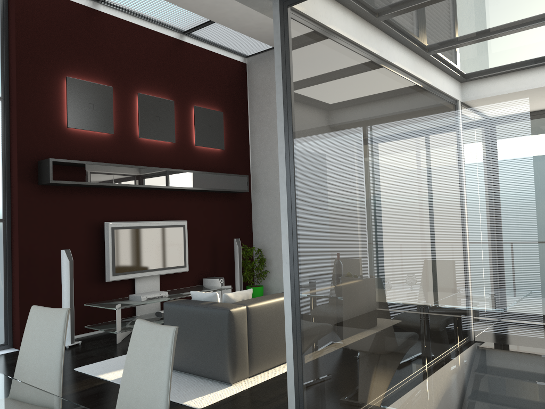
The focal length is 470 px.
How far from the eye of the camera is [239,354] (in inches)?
161

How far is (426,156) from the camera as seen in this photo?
2.23 meters

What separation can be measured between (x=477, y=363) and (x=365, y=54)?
1571mm

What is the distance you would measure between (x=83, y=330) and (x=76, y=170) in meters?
2.12

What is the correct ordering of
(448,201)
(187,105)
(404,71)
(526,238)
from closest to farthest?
(526,238) < (448,201) < (404,71) < (187,105)

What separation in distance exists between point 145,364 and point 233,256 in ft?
21.5

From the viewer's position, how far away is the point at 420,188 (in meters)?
2.25

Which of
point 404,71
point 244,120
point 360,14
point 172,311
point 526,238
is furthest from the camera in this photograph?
point 244,120

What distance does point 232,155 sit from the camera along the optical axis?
8.66 meters

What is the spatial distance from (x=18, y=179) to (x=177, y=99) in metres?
2.88

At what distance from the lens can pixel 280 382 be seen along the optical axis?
4113 mm

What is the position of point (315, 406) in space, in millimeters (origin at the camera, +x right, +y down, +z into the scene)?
(237, 1113, 2608)

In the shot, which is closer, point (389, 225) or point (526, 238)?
point (526, 238)

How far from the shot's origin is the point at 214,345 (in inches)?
162

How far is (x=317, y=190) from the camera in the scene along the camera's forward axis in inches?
103

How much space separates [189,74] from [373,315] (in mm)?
6482

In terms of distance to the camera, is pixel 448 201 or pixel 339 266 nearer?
pixel 448 201

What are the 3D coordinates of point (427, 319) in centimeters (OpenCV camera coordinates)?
(73, 54, 222)

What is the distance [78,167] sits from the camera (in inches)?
249

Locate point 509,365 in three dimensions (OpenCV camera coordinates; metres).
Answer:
(1.00, 0.68, 1.99)

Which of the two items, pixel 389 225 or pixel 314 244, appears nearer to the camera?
pixel 389 225

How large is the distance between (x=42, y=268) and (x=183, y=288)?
2209mm

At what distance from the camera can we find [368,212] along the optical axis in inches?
95.1
